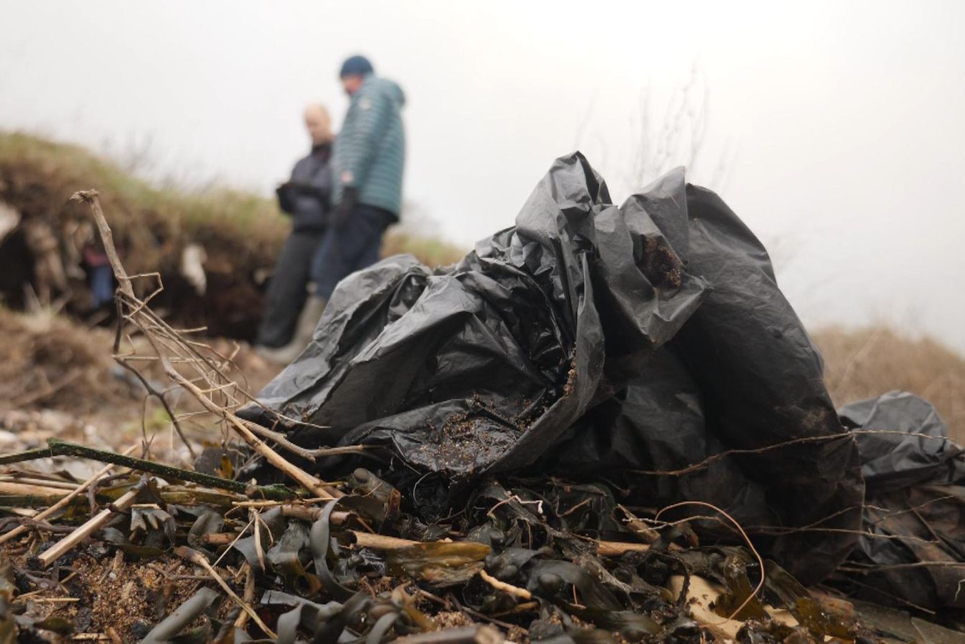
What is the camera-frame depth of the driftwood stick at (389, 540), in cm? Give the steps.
Edge pixels: (351, 532), (420, 542)
Physical size across the view ≈ 14.5 cm
Size in the image = √((420 - 351)² + (542 - 532)²) = 70 px
Focal length ≈ 660 px
Distance from the camera = focal length × physical size / size in the image = 660 × 14.5 / 70 = 136.7 cm
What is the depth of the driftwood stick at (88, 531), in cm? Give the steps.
Edge pixels: (39, 563), (139, 491)
Physical size across the view ≈ 25.5 cm
Size in the image = √((139 - 39)² + (563 - 491)²) = 123 px
Distance from the camera = focal length × physical size / size in the image = 660 × 25.5 / 123 = 136.8 cm
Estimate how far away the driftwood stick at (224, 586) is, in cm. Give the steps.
Edge pixels: (178, 547), (275, 636)
Physical size across the view ≈ 25.9 cm
Size in the image = √((275 - 178)² + (636 - 547)²) = 132 px
Distance from the camera = focal length × physical size / size in the image = 660 × 25.9 / 132 = 129.5 cm
